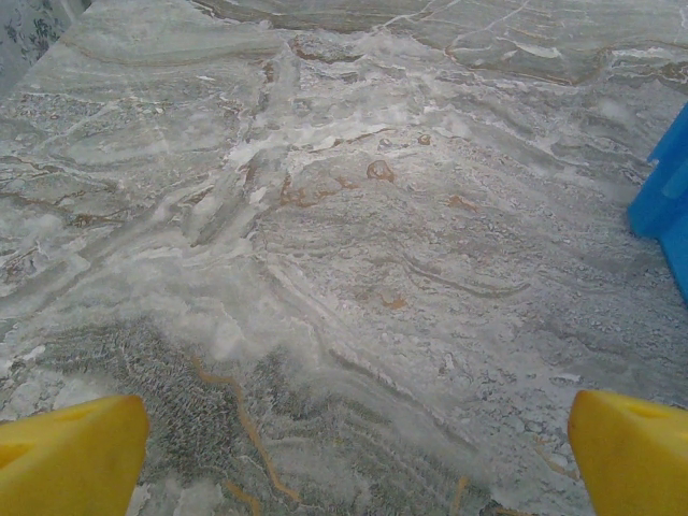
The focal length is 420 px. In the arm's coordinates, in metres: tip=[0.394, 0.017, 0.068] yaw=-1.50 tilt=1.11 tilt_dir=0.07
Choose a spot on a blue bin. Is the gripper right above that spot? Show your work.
Blue bin: pixel (658, 214)
Spot straight below the gripper: (356, 468)
Error right in the picture ≈ 0.123 m
Error up in the picture ≈ 0.090 m
Picture right, in the arm's axes = (cos(yaw), sin(yaw)) = (cos(-1.50), sin(-1.50)) = (0.071, -0.997)
Picture up, in the arm's axes = (-sin(yaw), cos(yaw)) = (0.997, 0.071)
Move = error right * picture right + error up * picture up = 0.123 * (0.071, -0.997) + 0.090 * (0.997, 0.071) = (0.098, -0.116) m
Goal = tip + move = (0.394, 0.017) + (0.098, -0.116) = (0.492, -0.099) m
Length of the move = sqrt(0.098^2 + (-0.116)^2) = 0.152 m
Lined up (within 0.02 m)? 0.152 >= 0.02, so no
